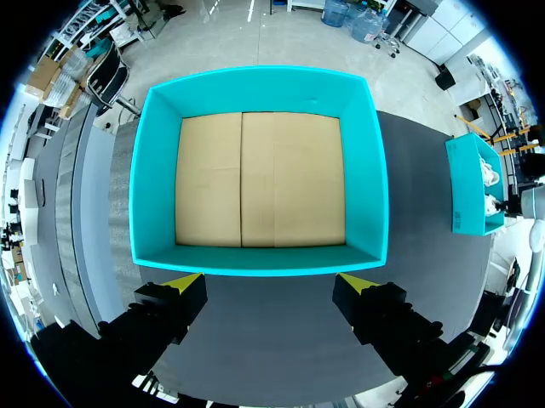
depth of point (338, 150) Close to 346 mm.
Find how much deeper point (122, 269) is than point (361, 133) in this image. The gap is 93 mm.
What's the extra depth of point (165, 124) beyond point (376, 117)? Roughly 68 mm.
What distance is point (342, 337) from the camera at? That's 346 mm.
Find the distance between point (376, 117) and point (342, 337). Around 486 mm.
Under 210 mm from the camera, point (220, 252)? No
